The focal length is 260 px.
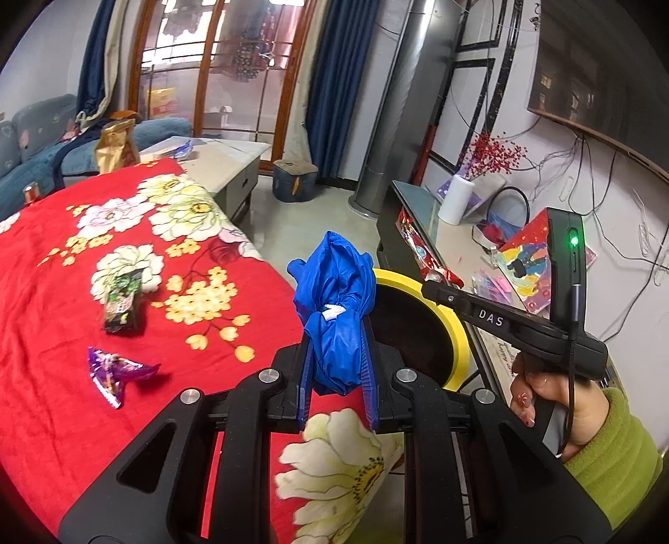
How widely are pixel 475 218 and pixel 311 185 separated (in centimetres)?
115.3

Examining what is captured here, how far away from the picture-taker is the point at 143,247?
28.4 centimetres

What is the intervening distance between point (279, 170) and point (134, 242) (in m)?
1.514

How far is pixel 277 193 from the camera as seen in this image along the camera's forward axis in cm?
175.4

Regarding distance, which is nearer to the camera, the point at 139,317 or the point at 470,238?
the point at 139,317

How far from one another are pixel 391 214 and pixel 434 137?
955mm

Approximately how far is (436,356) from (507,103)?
1.239m

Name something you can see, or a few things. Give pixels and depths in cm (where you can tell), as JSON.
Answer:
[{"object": "crumpled blue plastic bag", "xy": [334, 297], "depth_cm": 11.9}, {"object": "red flowered blanket", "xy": [50, 293]}, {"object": "dark green wrapper", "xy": [123, 299], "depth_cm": 20.4}, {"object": "purple wrapper", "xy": [112, 372]}, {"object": "gold bag", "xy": [114, 146]}, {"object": "bin", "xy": [455, 334], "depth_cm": 38.6}]

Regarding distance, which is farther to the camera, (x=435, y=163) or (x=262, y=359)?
(x=435, y=163)

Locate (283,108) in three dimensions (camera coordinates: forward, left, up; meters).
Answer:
(1.852, 0.430, 1.335)

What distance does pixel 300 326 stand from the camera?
0.262 metres

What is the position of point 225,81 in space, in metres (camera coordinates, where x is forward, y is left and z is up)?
(1.705, 0.966, 1.641)

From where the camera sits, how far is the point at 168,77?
5.032ft

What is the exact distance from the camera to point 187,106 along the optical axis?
5.794 ft

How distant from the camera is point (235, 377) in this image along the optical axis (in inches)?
7.77

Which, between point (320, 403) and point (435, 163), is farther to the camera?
point (435, 163)

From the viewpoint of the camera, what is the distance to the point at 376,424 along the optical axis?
6.1 centimetres

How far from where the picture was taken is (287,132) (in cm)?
182.3
